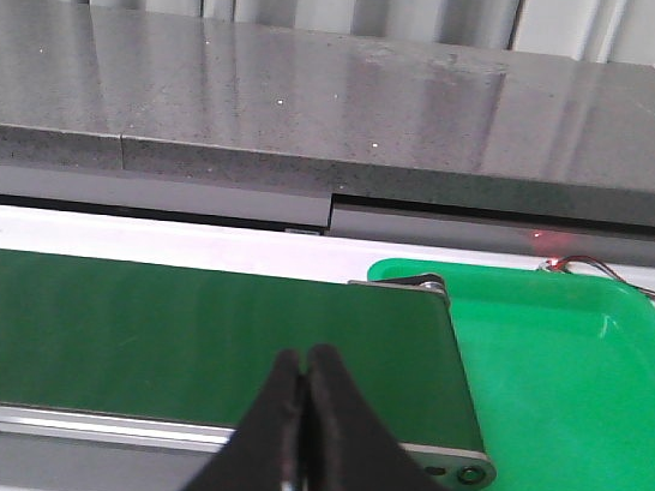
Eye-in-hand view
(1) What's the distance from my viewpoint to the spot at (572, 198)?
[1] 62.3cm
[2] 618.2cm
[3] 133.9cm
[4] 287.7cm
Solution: [1]
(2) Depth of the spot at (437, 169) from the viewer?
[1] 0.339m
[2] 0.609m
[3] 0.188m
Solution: [2]
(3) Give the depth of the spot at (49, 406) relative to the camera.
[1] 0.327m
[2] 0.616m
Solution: [1]
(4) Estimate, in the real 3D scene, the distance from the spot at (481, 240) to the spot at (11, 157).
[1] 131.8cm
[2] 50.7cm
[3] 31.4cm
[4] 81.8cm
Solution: [2]
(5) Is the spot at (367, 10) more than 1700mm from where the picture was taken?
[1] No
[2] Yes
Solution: [1]
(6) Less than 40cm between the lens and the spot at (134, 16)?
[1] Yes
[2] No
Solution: [2]
